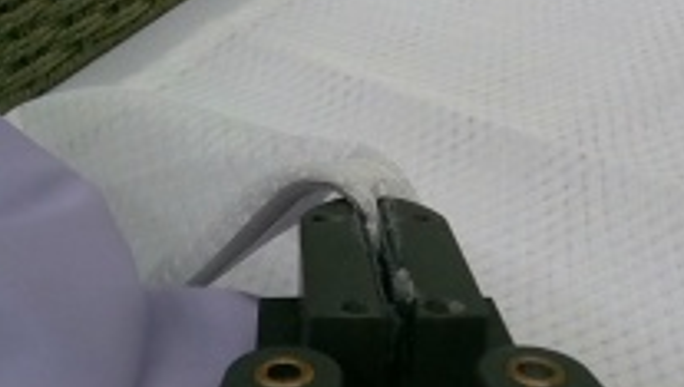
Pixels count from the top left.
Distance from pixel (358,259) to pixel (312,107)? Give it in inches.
7.8 inches
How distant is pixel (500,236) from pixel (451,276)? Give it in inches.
5.6 inches
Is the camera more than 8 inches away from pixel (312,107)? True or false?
True
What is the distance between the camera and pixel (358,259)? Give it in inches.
3.7 inches
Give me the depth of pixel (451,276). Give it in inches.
3.5 inches
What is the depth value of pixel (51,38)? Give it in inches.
12.2 inches
